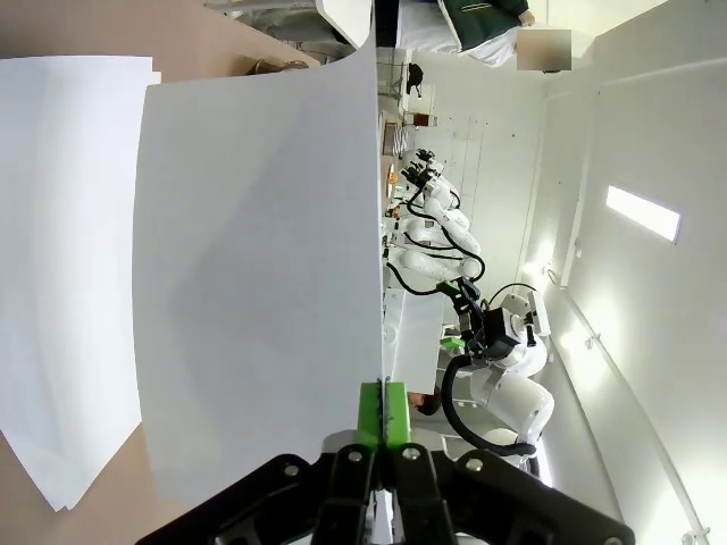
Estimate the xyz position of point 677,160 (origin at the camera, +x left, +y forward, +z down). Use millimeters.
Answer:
(-2020, 2046, -849)

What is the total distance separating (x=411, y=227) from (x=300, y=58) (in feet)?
8.203

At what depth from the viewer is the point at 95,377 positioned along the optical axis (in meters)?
0.265

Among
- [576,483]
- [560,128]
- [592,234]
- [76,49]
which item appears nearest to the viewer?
[76,49]

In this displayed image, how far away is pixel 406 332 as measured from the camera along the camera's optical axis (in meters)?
2.577

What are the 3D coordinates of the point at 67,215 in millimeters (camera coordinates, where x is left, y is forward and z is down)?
(203, 220, -50)

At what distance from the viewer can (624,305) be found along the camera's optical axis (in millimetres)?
2695

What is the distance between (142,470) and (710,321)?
2.486m

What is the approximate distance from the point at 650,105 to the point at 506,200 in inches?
111.51

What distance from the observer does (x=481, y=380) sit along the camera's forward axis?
0.775m

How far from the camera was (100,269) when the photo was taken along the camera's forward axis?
0.263 meters

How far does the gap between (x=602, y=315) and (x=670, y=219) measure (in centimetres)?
113.3

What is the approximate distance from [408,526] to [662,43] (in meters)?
3.443

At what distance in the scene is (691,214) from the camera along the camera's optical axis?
1.915 m

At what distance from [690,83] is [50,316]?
10.159 ft

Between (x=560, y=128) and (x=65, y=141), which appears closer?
(x=65, y=141)

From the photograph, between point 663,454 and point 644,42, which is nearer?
point 663,454

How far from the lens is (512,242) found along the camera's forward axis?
17.314 ft

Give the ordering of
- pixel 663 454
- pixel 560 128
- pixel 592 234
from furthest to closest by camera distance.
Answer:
pixel 560 128 → pixel 592 234 → pixel 663 454

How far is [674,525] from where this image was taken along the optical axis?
5.132 feet

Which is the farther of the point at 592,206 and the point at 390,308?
the point at 592,206

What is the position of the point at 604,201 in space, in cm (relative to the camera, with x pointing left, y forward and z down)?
(-206.3, 311.8, -77.6)

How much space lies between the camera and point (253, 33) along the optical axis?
1.427 ft
